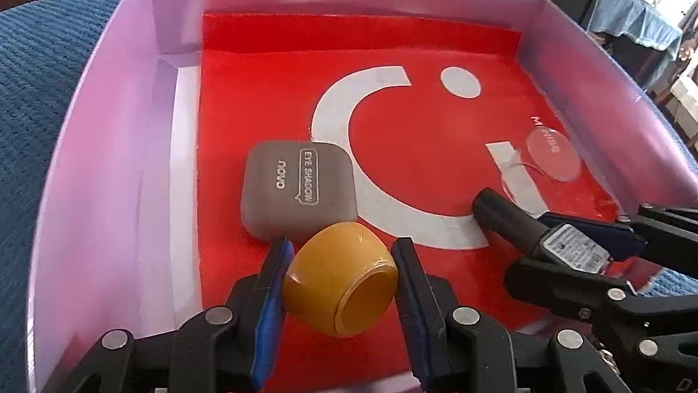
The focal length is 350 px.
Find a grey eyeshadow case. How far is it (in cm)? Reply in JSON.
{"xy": [300, 187], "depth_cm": 14.6}
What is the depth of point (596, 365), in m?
0.052
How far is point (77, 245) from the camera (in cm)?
8.0
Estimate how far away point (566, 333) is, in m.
0.065
